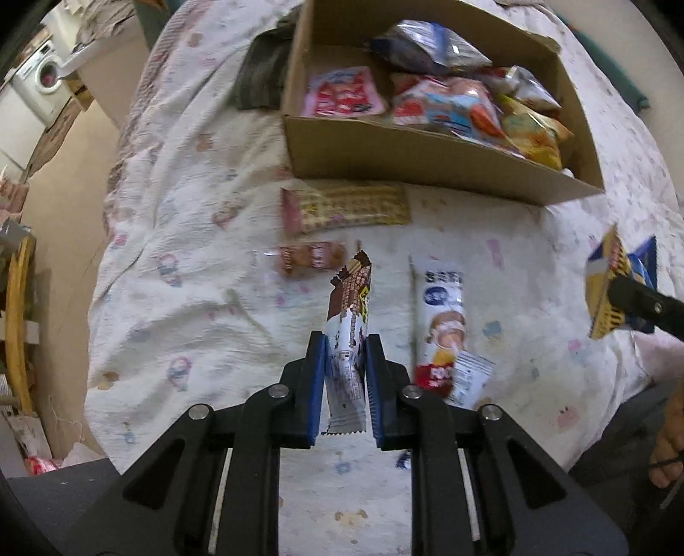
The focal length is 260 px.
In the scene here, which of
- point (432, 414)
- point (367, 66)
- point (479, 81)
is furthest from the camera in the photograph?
point (367, 66)

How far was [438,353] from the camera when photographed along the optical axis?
161 millimetres

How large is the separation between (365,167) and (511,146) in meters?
0.119

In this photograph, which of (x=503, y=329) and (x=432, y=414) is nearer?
(x=432, y=414)

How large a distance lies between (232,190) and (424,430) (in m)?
0.201

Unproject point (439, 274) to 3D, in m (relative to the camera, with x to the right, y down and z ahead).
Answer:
(0.068, 0.000, 0.180)

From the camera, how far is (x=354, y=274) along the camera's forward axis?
0.453ft

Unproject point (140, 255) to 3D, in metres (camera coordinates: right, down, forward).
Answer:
(-0.181, -0.017, 0.183)

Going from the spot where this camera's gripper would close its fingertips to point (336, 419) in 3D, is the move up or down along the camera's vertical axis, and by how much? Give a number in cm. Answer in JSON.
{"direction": "down", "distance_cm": 2.6}

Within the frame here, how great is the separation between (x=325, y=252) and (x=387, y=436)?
124 mm

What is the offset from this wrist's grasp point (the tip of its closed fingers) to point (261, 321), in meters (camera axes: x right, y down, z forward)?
(-0.055, -0.003, 0.039)

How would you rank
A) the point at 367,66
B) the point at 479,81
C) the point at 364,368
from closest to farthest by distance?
the point at 364,368 < the point at 479,81 < the point at 367,66

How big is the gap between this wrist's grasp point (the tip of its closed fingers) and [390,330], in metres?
0.055

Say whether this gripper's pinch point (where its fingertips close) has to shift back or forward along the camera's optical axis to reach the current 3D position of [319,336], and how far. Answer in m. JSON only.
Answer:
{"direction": "back", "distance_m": 0.019}

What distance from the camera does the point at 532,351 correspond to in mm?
179

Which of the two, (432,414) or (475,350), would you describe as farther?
(475,350)

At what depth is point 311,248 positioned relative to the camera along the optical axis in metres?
0.171

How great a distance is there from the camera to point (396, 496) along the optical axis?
0.443ft

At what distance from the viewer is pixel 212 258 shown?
0.176 metres

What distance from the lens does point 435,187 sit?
0.694ft

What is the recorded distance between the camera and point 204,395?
0.152 m

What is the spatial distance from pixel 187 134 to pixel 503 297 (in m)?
0.335

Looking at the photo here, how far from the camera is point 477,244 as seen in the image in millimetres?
202

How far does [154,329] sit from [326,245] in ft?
0.470

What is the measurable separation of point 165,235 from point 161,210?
3.5 cm

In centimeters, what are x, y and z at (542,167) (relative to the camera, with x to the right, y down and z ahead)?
(13.8, -7.4, 13.4)
